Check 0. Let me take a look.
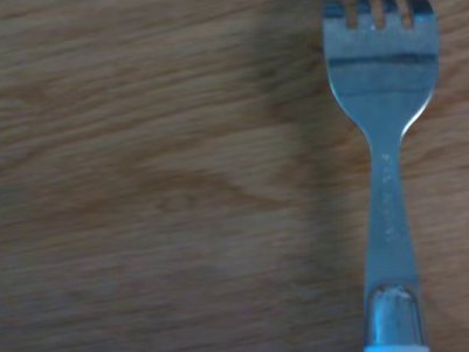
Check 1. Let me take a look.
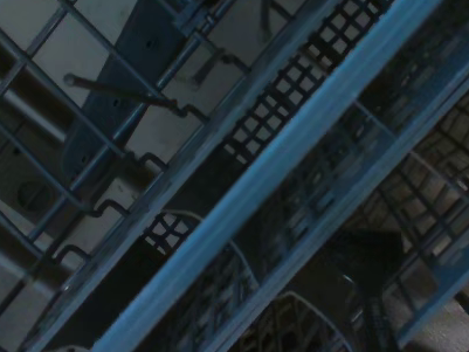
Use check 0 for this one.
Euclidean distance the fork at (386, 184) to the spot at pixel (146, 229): 2 inches
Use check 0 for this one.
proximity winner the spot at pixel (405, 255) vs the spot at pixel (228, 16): The spot at pixel (405, 255)
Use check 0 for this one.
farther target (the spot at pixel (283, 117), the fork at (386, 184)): The spot at pixel (283, 117)
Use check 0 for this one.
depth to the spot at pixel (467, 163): 7 inches
